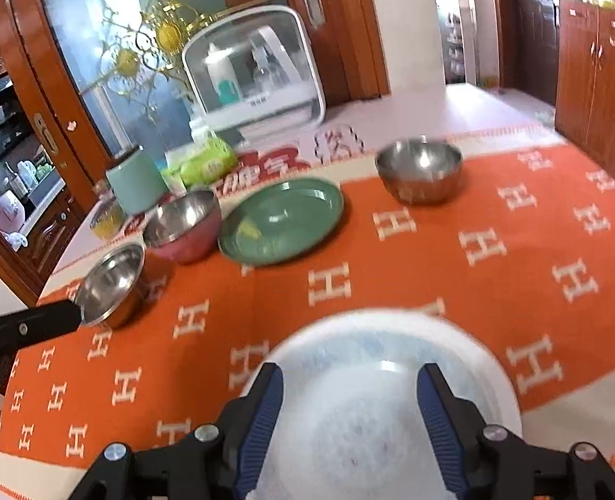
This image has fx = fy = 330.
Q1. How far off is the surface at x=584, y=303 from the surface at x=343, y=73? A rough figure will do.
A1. ~73 cm

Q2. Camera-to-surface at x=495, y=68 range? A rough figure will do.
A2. About 253 cm from the camera.

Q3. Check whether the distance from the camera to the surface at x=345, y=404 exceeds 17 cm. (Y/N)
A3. Y.

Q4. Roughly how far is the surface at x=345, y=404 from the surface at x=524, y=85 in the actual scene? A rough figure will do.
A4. They're about 346 cm apart.

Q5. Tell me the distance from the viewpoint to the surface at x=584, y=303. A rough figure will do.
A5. I'd estimate 23 cm.

